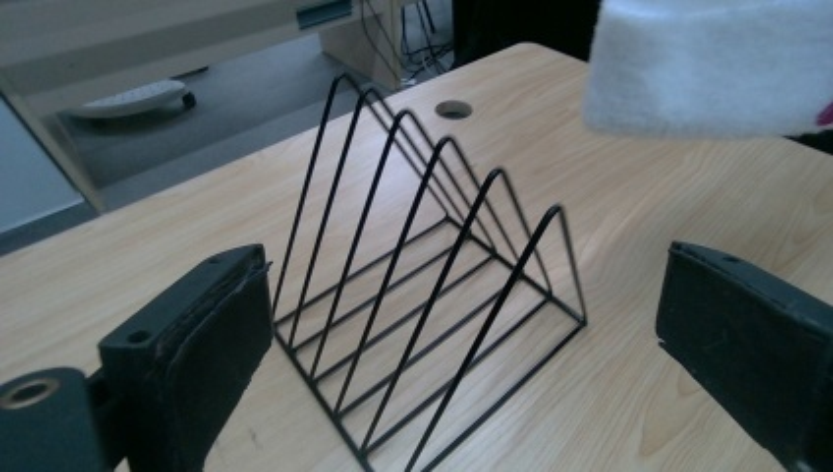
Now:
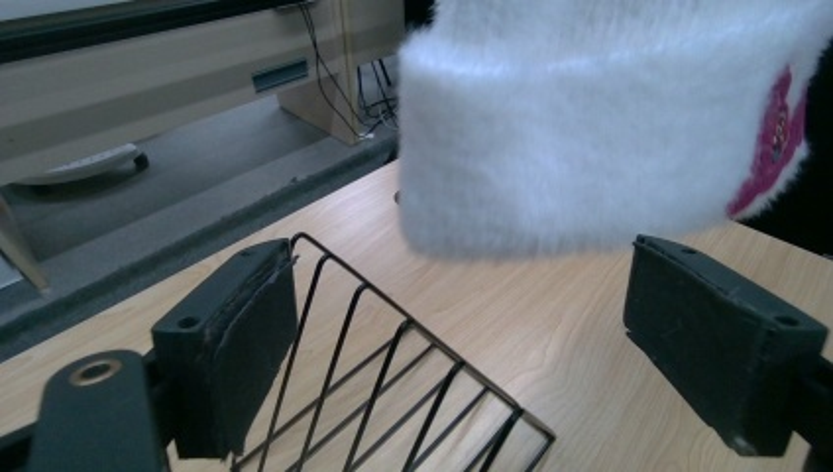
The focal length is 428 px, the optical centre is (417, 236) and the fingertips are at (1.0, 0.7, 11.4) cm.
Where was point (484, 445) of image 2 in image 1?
[512, 326]
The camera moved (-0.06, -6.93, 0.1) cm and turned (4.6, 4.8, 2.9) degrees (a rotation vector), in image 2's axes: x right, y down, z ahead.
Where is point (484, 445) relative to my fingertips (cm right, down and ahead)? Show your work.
Same point in image 1: (512, 326)
Lens distortion: small
Corrected for the turn = (512, 326) rotated by (-4.6, -4.8, -2.9) degrees = (482, 357)
Disparity in y = 357 - 445 = -88 px
Pixels from centre = 357 - 236 = 121 px
Depth = (focal length · move down - pixels from centre · move ahead) / disparity = (428 · (-6.93) - 121 · 0.1) / (-88) = (-2966.04 - 12.1) / (-88) = -2978.14 / (-88) = 33.8 cm
Right of the camera ≈ 5.4 cm
Down from the camera ≈ 16.7 cm
From the fingertips = (right, down, depth) - fingertips = (5.4, 16.7, 33.8) - (1.0, 0.7, 11.4) = (4.4, 16.0, 22.4) cm
Is that point where the fingertips would close? no
